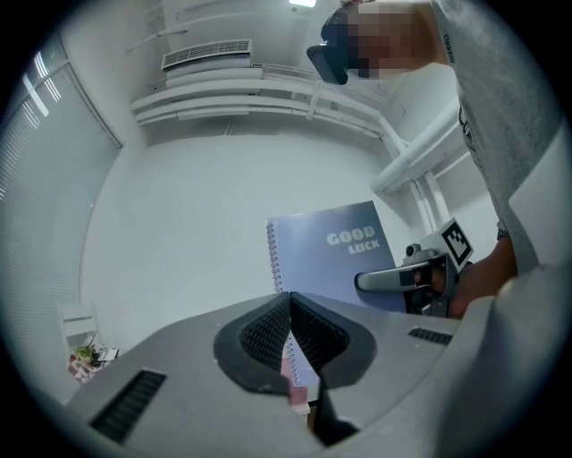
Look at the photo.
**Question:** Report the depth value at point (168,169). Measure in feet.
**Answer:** 3.3

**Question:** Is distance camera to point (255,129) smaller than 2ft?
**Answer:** no

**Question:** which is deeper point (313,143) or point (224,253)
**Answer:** point (313,143)

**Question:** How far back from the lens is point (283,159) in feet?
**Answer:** 3.9

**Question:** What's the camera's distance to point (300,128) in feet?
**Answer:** 4.7

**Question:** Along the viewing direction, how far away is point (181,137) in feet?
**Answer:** 3.9

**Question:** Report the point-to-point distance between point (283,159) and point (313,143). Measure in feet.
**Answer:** 1.5

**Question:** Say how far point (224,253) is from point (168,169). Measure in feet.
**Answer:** 3.5

